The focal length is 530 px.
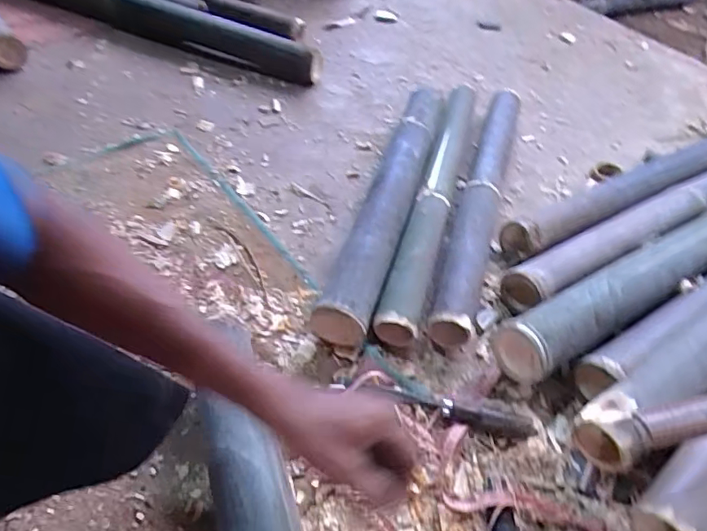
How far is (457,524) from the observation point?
578 mm

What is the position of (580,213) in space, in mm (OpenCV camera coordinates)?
(373, -85, 869)

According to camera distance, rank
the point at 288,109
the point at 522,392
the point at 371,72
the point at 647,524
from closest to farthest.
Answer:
1. the point at 647,524
2. the point at 522,392
3. the point at 288,109
4. the point at 371,72

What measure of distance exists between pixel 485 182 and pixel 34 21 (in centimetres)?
103.1

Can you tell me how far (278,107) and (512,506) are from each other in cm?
82.6

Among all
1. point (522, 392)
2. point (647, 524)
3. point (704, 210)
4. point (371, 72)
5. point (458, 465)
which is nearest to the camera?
point (647, 524)

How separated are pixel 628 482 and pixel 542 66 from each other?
1032mm

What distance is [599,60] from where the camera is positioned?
1.35 metres

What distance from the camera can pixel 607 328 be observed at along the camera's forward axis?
0.69 metres

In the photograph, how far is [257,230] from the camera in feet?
2.77

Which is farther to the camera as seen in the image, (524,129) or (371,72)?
(371,72)

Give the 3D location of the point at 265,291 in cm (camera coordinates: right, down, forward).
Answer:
(-12.8, 3.8, 76.4)

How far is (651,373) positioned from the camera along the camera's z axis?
1.975 ft

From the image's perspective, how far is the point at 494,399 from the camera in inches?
26.47

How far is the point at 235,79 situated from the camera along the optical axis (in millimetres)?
1121

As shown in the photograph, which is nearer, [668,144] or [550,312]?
[550,312]

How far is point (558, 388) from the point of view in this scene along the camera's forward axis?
70.6 cm

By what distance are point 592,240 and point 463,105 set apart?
42.1 centimetres

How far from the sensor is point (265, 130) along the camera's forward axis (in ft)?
3.37

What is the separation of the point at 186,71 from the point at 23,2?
0.44m

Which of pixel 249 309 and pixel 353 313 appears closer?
pixel 353 313

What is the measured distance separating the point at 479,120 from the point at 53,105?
83.6 centimetres

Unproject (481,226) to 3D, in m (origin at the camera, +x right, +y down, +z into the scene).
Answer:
(0.197, -0.061, 0.811)
